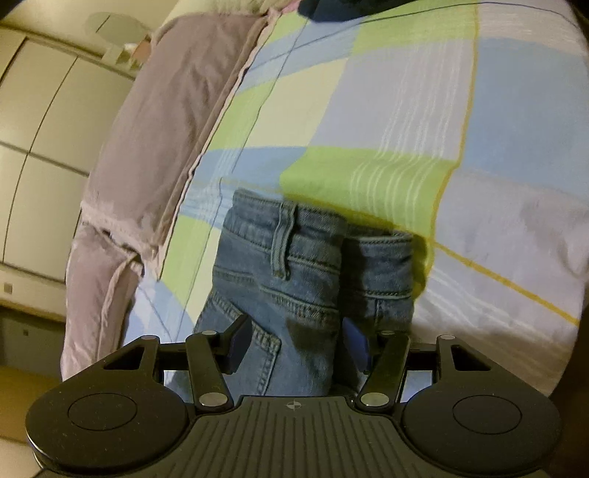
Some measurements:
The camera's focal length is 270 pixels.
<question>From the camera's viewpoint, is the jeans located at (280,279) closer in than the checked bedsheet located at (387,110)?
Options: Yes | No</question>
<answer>Yes</answer>
